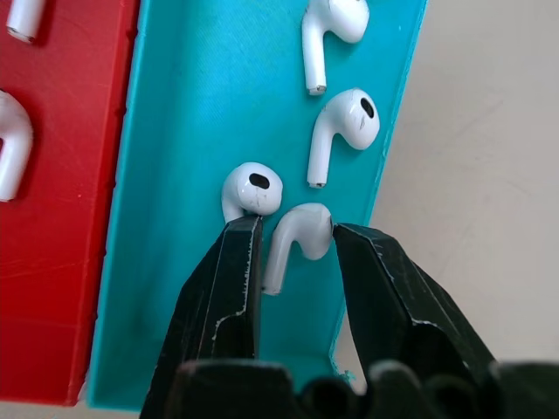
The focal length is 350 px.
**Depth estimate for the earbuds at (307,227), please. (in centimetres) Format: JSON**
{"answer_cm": 10.0}

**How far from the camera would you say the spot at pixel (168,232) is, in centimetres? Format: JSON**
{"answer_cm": 10.2}

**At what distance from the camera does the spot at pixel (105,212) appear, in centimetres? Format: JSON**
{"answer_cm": 8.3}

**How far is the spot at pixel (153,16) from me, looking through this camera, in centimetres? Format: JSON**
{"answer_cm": 8.0}

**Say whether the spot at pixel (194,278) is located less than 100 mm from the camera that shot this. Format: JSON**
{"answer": true}

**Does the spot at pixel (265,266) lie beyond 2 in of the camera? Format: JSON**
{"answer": true}

